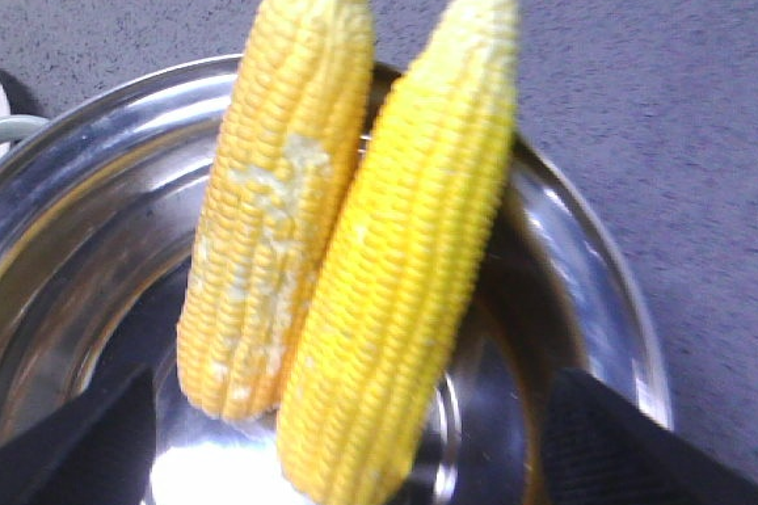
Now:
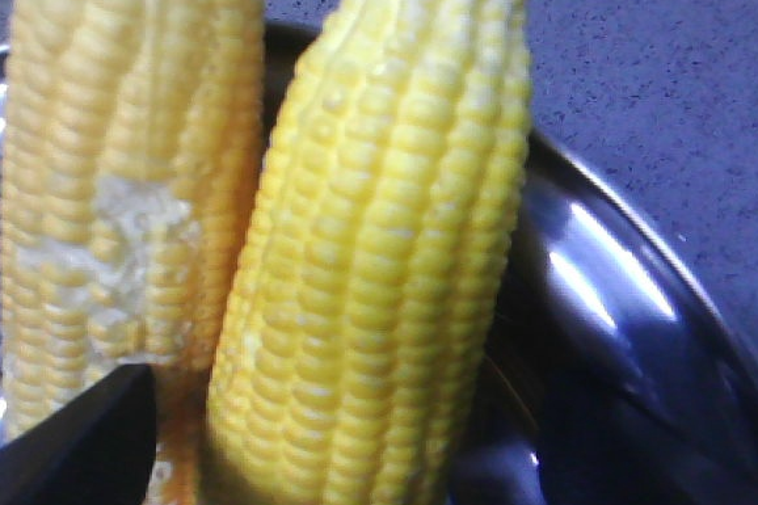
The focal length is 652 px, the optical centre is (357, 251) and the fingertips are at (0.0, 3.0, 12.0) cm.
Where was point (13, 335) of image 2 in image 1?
[217, 223]
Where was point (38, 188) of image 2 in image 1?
[252, 137]
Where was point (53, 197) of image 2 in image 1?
[260, 142]
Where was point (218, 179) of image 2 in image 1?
[343, 143]
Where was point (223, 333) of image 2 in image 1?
[337, 232]
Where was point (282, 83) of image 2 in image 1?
[379, 96]
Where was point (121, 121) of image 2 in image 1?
[304, 105]
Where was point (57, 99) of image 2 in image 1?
[272, 90]
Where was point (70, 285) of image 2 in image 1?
[259, 193]
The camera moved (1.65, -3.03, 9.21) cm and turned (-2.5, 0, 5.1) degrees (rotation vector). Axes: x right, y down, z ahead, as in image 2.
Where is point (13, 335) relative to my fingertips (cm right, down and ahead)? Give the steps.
Same point in image 1: (217, 223)
Lens distortion: small
Without the rotation = (217, 223) rotated by (2.5, 0, -5.1) degrees = (213, 207)
Shift in x = 213 - 13 = 200 px
Pixels from centre = 213 - 357 = -144 px
Depth = (focal length × move right - pixels from centre × move ahead) / shift = (652 × 1.65 - (-144) × 9.21) / 200 = (1075.8 - (-1326.24)) / 200 = 2402.04 / 200 = 12.0 cm
Right of the camera = (x - centre x) × depth / focal length = (13 - 357) × 12.0 / 652 = -6.3 cm
Down from the camera = (y - centre y) × depth / focal length = (335 - 251) × 12.0 / 652 = 1.5 cm
From the fingertips = (right, down, depth) - fingertips = (-6.3, 1.5, 12.0) - (0.0, 3.0, 12.0) = (-6.3, -1.5, 0.0) cm
Between the fingers? no
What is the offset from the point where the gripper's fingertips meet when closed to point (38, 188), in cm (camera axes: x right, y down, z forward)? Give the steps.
Same point in image 1: (252, 137)
Lens distortion: small
Without the rotation = (252, 137) rotated by (2.5, 0, -5.1) degrees = (240, 117)
Shift in x = 240 - 38 = 202 px
Pixels from centre = 240 - 357 = -117 px
Depth = (focal length × move right - pixels from centre × move ahead) / shift = (652 × 1.65 - (-117) × 9.21) / 202 = (1075.8 - (-1077.57)) / 202 = 2153.37 / 202 = 10.7 cm
Right of the camera = (x - centre x) × depth / focal length = (38 - 357) × 10.7 / 652 = -5.2 cm
Down from the camera = (y - centre y) × depth / focal length = (188 - 251) × 10.7 / 652 = -1.0 cm
From the fingertips = (right, down, depth) - fingertips = (-5.2, -1.0, 10.7) - (0.0, 3.0, 12.0) = (-5.2, -4.0, -1.3) cm
Between the fingers? no
